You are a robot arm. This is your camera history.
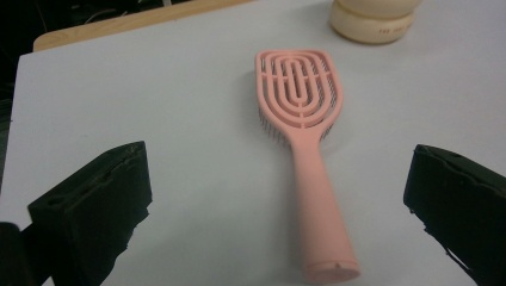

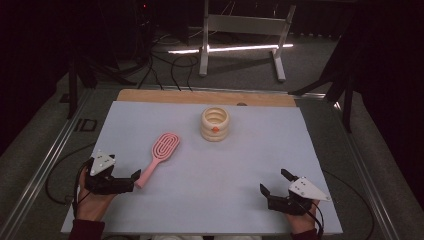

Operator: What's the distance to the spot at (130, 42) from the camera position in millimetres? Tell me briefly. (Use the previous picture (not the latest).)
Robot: The camera is 339 millimetres from the spot at (130, 42).
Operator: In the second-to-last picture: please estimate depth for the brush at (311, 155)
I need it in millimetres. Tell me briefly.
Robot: It's about 191 millimetres away.
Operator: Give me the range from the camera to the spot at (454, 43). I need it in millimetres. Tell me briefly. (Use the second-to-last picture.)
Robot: The spot at (454, 43) sits about 324 millimetres away.
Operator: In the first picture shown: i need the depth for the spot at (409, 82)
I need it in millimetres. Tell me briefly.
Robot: About 279 millimetres from the camera.
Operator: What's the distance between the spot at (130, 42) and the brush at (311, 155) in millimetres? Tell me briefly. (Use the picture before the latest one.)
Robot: 289 millimetres or so.
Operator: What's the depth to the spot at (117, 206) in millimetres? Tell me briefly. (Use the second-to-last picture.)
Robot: Looks like 70 millimetres.
